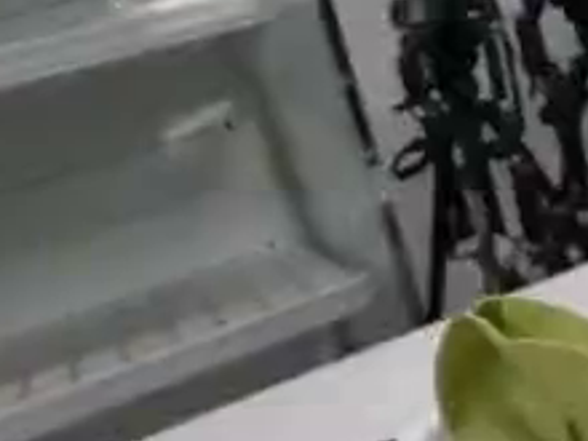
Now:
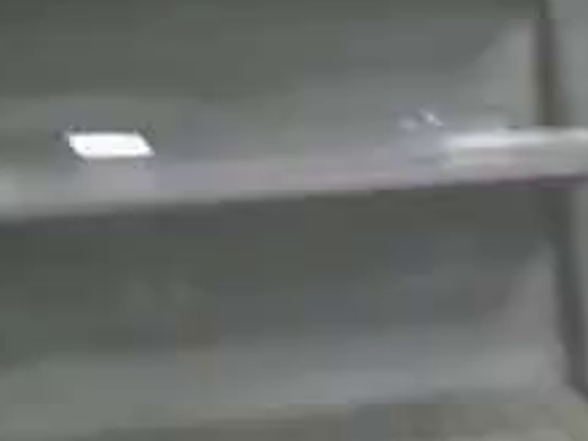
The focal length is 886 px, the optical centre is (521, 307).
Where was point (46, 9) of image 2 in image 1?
out of view
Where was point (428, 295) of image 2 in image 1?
[138, 183]
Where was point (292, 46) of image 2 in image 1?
out of view
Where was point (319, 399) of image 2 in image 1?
[52, 312]
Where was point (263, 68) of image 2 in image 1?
out of view
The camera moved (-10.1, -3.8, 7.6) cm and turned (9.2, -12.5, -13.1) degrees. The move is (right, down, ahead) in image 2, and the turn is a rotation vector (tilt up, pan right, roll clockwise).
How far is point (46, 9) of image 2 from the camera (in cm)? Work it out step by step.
In image 1: out of view, so can't triangulate
Estimated depth ~ 121.4 cm
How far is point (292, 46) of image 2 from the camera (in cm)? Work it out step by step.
In image 1: out of view, so can't triangulate
Estimated depth ~ 129.5 cm
